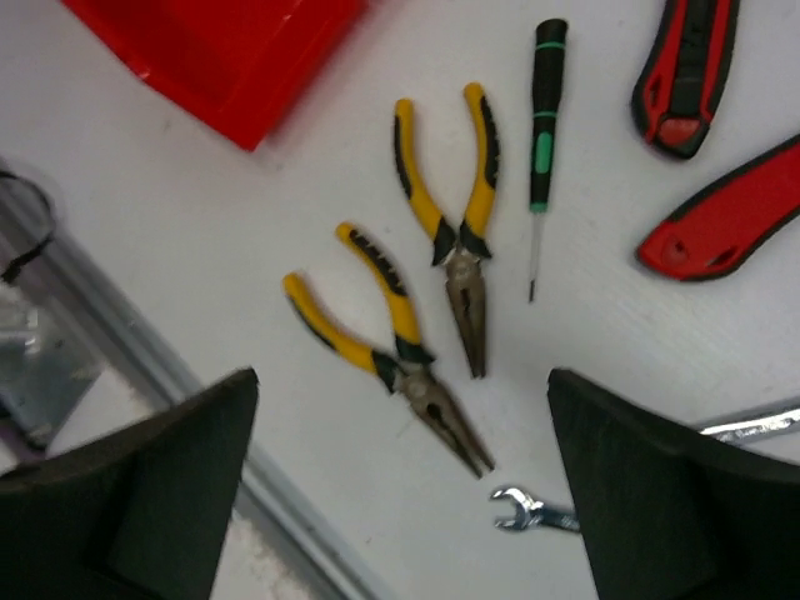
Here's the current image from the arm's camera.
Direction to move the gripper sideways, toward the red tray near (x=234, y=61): left.
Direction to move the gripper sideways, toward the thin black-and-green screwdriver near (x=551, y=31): right.
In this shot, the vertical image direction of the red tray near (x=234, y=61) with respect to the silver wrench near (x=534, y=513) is up.
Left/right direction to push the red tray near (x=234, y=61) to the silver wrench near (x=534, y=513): right.
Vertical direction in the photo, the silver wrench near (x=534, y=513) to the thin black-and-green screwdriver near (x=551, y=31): up.
